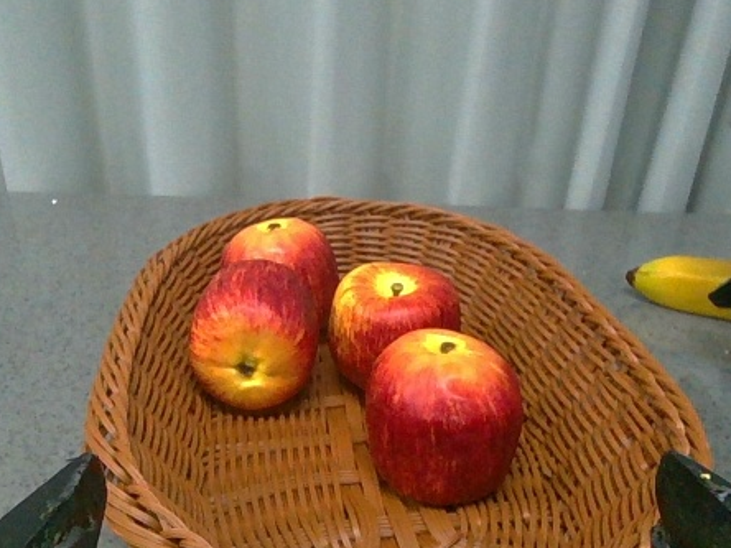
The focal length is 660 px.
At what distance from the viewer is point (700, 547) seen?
0.288 feet

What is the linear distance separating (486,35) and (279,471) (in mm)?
474

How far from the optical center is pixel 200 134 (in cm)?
66.4

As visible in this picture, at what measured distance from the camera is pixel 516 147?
688 mm

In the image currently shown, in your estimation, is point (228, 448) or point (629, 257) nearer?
point (228, 448)

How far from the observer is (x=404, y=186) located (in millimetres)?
712

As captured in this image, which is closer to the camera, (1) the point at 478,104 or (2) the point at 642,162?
(1) the point at 478,104

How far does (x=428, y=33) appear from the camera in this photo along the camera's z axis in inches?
25.34

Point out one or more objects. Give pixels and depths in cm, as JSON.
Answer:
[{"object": "loose banana", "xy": [705, 282], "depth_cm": 47.8}]

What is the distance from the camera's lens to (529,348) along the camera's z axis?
368 mm

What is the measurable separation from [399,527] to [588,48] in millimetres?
527

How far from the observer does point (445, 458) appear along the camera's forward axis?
0.850 feet

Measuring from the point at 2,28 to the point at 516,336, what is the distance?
0.537 metres

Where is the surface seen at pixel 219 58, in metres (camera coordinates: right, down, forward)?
(-0.143, -0.209, 0.646)

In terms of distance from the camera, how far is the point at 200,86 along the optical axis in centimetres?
64.6

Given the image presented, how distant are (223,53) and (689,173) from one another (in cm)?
47.4

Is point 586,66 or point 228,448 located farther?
point 586,66

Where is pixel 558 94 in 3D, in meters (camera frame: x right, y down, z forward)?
(0.185, -0.172, 0.665)
